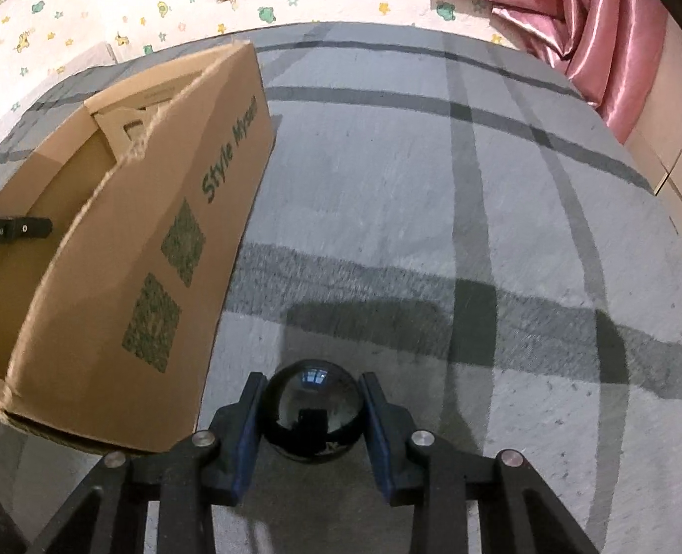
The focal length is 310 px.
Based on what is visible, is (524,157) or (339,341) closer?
(339,341)

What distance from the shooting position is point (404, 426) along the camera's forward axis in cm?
8.2

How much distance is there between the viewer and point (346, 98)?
1.131 feet

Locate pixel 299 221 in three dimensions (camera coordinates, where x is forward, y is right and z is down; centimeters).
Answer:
(21.8, -3.0, -4.0)

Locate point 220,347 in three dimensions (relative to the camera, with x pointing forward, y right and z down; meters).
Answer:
(0.164, -0.070, 0.040)

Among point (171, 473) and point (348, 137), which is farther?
point (348, 137)

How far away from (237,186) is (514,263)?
0.659ft

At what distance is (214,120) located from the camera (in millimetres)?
155

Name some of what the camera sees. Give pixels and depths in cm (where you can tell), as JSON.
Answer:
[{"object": "pink curtain", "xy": [592, 33]}, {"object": "glossy black ball", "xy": [312, 412], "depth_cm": 8.7}]

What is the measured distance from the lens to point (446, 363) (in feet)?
0.51

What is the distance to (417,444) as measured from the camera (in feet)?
0.23

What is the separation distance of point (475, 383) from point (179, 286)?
0.16 metres

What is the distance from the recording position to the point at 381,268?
0.19m

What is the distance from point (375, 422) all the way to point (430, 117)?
34.2 centimetres

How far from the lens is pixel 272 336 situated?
16.8 cm

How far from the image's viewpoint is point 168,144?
11.5 centimetres

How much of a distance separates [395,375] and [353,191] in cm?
14.6
